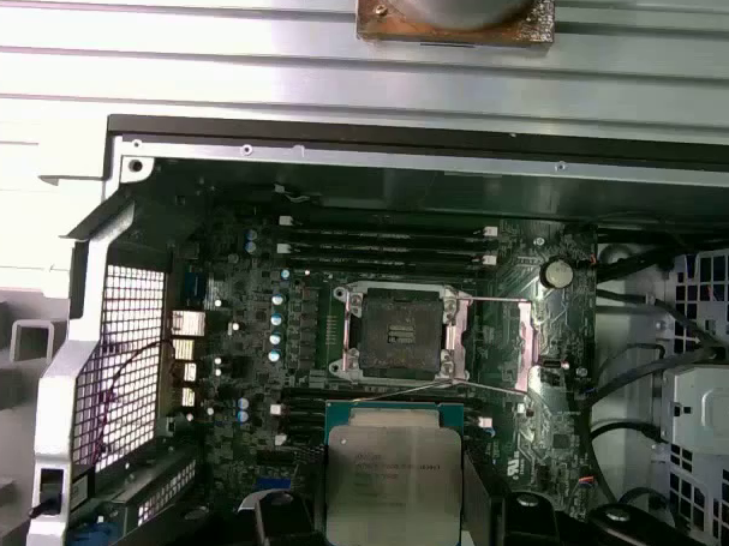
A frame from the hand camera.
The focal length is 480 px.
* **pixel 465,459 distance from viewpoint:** 14.7 cm
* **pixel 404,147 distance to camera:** 25.5 cm
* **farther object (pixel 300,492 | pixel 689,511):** pixel 689,511
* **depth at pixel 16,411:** 37.9 cm
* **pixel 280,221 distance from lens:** 36.9 cm
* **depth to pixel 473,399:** 35.5 cm
